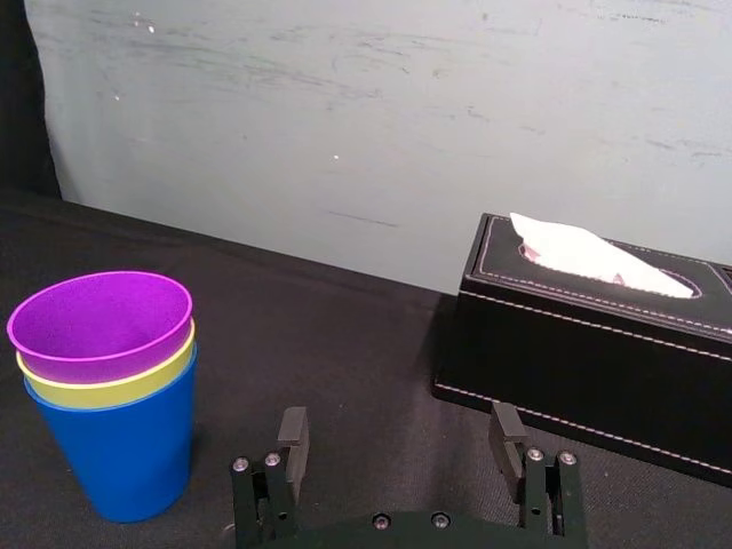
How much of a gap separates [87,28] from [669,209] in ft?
2.979

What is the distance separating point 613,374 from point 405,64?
49.2 cm

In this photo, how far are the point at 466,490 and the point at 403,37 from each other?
55.1 centimetres

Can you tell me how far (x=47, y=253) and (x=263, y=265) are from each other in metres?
0.199

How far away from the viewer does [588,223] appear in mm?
614

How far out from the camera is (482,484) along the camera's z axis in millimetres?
253

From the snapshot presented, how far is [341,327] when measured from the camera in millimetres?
369

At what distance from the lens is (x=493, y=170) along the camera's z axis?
0.622 metres

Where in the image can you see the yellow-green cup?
[116,395]

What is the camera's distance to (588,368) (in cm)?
26.4

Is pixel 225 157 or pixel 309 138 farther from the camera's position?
pixel 225 157

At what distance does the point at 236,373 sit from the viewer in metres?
0.308

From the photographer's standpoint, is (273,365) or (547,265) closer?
(547,265)

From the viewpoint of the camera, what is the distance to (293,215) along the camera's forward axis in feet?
2.467

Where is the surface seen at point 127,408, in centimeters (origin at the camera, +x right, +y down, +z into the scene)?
(-9.1, 4.8, 16.7)

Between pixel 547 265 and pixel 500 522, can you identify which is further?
pixel 547 265

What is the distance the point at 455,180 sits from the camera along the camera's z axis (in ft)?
2.109

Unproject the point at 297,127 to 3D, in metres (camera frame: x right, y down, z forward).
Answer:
(-0.110, -0.234, 0.682)
